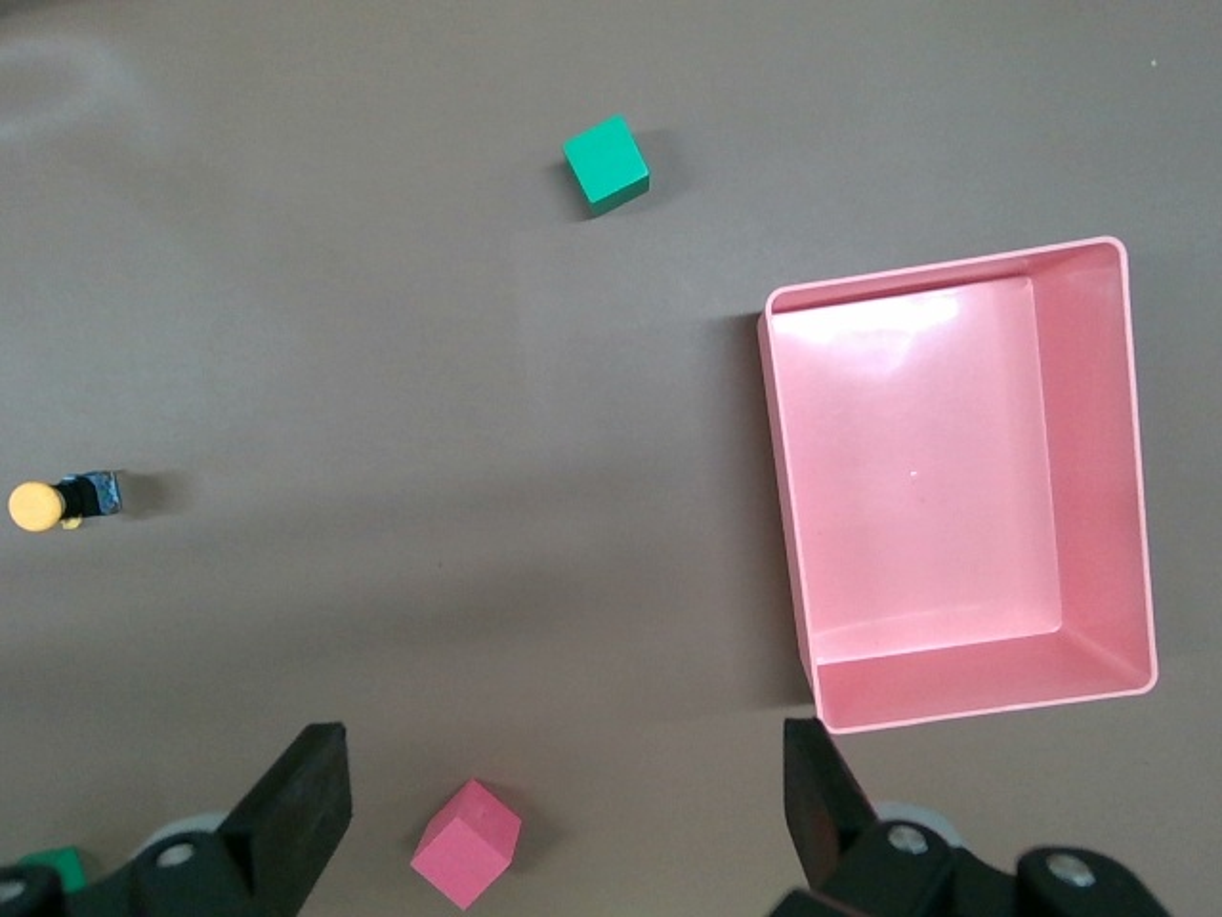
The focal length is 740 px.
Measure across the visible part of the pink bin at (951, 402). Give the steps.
Real size ≈ 25.0 cm
Edges: (784, 509), (1140, 464)
Size in the image = √((1140 − 784)² + (509 − 464)²) = 359 px
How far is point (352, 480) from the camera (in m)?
0.62
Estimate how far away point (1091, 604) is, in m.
0.58
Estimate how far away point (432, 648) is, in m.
0.64
